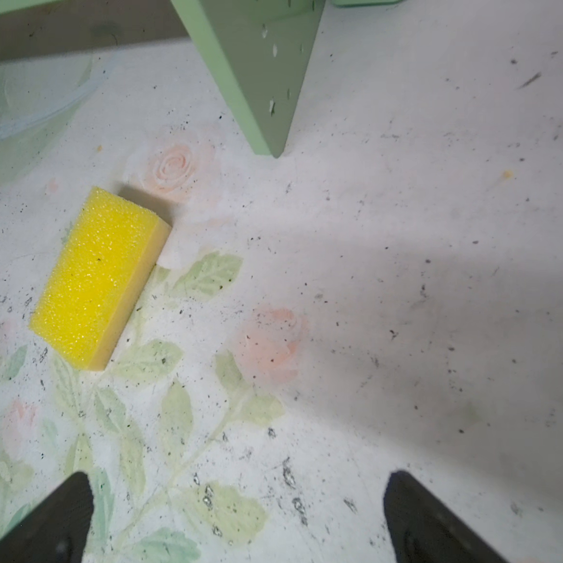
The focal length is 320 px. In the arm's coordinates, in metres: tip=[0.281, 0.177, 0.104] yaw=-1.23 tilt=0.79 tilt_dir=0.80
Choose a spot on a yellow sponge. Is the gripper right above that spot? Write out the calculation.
Yellow sponge: at (118, 237)
Where the gripper would land: (304, 438)
Error right in the picture ≈ -0.124 m
Error up in the picture ≈ 0.125 m
Picture right, in the arm's axes = (cos(yaw), sin(yaw)) = (cos(-1.23), sin(-1.23)) = (0.334, -0.942)
Picture up, in the arm's axes = (-sin(yaw), cos(yaw)) = (0.942, 0.334)
Move = error right × picture right + error up × picture up = -0.124 × (0.334, -0.942) + 0.125 × (0.942, 0.334) = (0.076, 0.159) m
New position = tip + move = (0.281, 0.177) + (0.076, 0.159) = (0.357, 0.336) m
Length of the move = √(0.076² + 0.159²) = 0.176 m
Lined up (within 0.02 m)? 0.176 ≥ 0.02, so no
